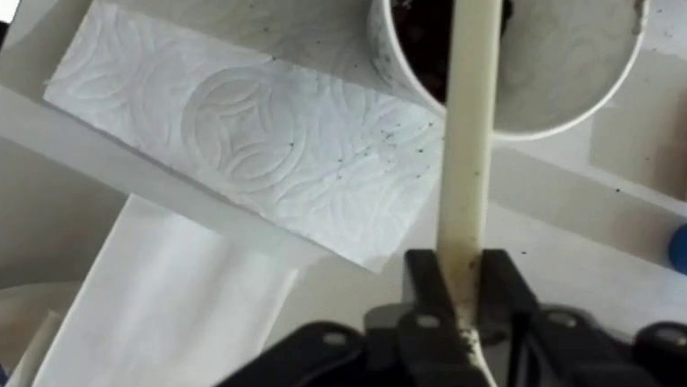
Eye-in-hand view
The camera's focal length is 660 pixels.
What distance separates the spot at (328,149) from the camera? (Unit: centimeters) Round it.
32 centimeters.
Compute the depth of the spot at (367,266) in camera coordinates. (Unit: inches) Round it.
13 inches.
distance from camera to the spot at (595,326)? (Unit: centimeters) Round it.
13 centimeters.
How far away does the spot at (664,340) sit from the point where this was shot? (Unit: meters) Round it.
0.12 meters.
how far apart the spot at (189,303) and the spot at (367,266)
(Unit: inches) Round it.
4 inches.
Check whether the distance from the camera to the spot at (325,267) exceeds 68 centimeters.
No.
